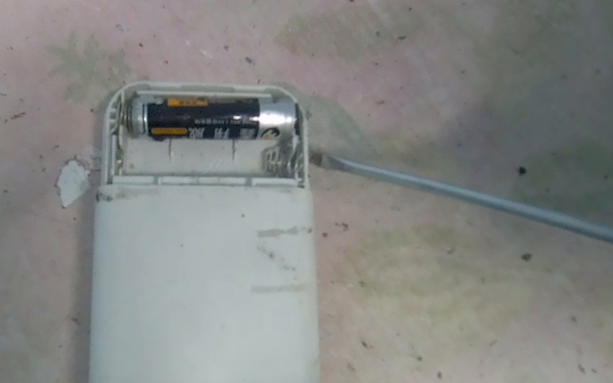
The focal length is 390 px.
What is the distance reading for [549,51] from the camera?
5.63 inches

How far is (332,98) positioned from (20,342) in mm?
105

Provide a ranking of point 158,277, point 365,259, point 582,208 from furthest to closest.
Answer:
1. point 582,208
2. point 365,259
3. point 158,277

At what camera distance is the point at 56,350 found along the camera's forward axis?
8.1 cm

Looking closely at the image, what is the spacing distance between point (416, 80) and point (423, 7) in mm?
23

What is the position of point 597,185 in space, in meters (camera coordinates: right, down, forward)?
(0.077, 0.000, 0.134)

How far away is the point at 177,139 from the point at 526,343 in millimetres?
103

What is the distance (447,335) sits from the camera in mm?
110

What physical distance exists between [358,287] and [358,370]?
0.020 meters

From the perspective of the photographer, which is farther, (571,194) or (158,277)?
(571,194)

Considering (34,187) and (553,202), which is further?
(553,202)

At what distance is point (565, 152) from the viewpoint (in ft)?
0.442

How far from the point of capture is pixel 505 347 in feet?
0.374

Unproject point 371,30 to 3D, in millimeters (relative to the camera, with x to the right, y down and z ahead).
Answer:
(17, -43, 130)

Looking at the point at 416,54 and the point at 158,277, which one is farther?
the point at 416,54

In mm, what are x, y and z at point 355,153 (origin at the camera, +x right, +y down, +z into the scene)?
(12, -9, 118)

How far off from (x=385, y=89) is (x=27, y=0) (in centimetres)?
10.7

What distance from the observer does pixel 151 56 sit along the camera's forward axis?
11.0 centimetres

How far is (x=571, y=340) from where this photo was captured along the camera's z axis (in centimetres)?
12.0

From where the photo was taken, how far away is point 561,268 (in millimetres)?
124

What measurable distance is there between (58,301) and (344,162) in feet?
0.279

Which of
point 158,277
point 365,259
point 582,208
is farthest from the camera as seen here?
point 582,208

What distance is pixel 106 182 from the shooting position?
0.268 ft
